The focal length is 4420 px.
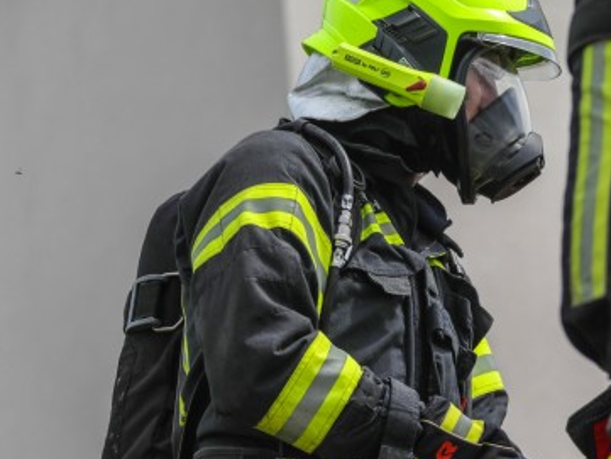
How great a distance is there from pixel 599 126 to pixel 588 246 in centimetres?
17

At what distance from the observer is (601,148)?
5.94 metres

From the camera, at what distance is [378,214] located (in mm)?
9015

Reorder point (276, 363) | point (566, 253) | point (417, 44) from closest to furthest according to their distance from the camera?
point (566, 253) → point (276, 363) → point (417, 44)

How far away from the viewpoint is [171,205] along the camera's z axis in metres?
9.64

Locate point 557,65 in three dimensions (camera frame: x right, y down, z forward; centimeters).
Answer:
(57, -37, 1001)

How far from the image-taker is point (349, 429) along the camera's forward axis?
8250 mm

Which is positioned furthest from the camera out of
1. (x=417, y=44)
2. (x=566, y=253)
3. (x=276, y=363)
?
(x=417, y=44)

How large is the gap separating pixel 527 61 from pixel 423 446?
1.72 meters

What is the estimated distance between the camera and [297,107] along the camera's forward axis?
9.63 metres

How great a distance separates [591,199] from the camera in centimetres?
592

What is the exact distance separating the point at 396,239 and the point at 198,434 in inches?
24.1

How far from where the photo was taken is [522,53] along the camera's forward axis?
9.85 metres

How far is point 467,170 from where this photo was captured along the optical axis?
31.3ft

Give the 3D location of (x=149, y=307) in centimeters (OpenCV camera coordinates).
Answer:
(-33, 17, 950)

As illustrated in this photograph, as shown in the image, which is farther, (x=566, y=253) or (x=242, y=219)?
(x=242, y=219)

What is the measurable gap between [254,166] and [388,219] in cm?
52

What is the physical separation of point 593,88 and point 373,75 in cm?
346

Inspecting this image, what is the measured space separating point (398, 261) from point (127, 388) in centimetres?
91

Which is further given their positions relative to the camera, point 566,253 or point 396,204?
point 396,204

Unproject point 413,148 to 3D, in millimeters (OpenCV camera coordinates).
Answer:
(231, -174, 9451)

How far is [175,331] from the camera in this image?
948 centimetres
